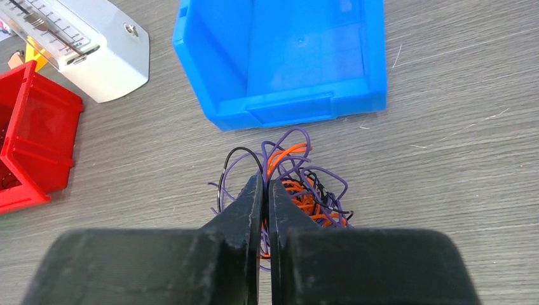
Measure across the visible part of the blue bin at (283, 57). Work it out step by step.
Physical size ≈ 15.3 cm
Edges: (182, 65), (385, 65)
Apparent size = 385 − 182 = 203 px
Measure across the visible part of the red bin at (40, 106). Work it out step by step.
Physical size ≈ 16.5 cm
Edges: (41, 75), (41, 203)
Apparent size = 203 − 75 = 128 px
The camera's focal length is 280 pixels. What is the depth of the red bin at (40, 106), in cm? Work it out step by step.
Depth = focal length × physical size / apparent size = 280 × 16.5 / 128 = 36.1 cm
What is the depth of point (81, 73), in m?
0.348
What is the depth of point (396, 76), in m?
0.257
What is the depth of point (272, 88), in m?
0.298
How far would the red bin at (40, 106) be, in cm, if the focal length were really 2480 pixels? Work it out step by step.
Depth = focal length × physical size / apparent size = 2480 × 16.5 / 128 = 319.7 cm
